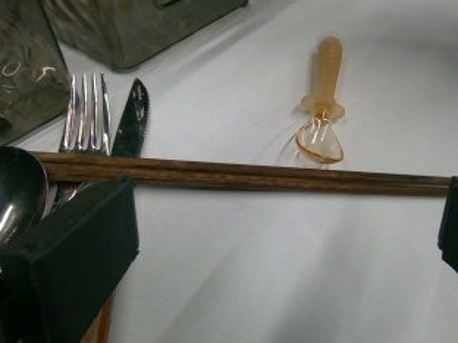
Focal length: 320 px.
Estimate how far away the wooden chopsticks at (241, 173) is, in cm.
15.4
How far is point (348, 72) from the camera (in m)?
0.239
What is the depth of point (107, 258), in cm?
7.3
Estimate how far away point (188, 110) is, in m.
0.191
